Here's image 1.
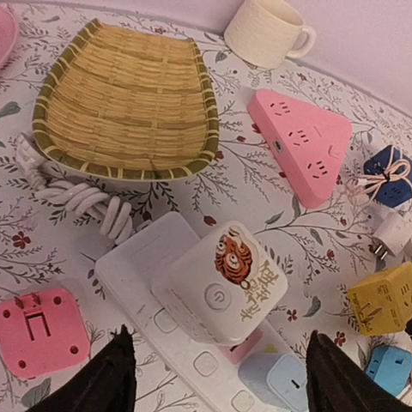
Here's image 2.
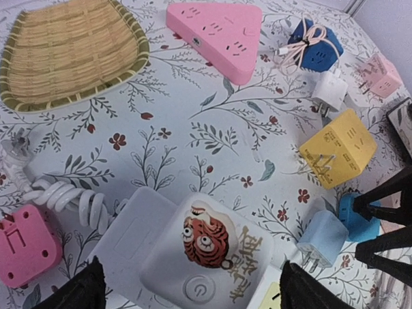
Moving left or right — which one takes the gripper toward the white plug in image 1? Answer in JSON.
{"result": "right"}
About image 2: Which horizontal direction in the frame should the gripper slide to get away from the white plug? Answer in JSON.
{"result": "left"}
